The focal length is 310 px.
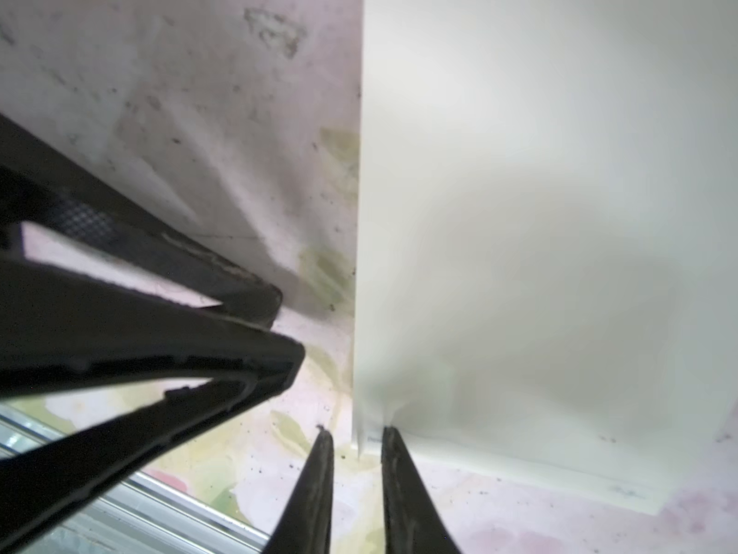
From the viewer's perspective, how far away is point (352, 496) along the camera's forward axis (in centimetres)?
14.0

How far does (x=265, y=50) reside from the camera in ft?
0.225

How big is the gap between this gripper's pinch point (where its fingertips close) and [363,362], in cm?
2.4

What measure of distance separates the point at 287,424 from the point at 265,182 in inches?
3.55

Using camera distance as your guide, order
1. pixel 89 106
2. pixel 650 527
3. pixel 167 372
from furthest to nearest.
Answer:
1. pixel 650 527
2. pixel 89 106
3. pixel 167 372

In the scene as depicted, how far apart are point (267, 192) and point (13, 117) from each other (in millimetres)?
79

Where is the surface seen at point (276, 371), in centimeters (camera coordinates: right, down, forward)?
(-2.4, 2.2, 7.8)

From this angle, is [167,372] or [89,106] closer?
[167,372]

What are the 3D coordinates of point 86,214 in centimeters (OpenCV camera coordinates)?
(-6.0, -1.2, 6.2)

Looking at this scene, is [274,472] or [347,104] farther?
[274,472]

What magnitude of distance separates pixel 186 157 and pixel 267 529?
17.8 centimetres

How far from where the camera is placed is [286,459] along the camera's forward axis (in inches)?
5.34

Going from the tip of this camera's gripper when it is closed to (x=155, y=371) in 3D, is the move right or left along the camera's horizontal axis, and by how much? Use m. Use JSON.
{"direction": "left", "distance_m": 0.034}

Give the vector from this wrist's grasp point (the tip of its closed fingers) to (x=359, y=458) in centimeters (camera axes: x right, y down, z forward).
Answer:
(0.0, 2.0, 3.1)

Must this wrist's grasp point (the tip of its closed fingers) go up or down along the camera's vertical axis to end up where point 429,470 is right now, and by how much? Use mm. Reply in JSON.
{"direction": "down", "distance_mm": 21}

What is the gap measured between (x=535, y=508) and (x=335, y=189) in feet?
0.440

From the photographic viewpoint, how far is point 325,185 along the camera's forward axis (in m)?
0.080

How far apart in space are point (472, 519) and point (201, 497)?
0.136 meters

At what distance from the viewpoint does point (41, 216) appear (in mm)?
59

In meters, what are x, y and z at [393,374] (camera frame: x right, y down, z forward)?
(0.007, 0.028, 0.096)

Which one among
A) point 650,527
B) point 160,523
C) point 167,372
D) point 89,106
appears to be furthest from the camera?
point 160,523

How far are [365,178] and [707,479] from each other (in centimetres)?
13.8

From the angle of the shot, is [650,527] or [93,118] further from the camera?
[650,527]

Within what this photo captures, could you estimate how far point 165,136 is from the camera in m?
0.080

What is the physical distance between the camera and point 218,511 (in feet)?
0.548

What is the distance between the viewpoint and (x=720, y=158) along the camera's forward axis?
70 mm

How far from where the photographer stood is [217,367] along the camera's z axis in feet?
0.209
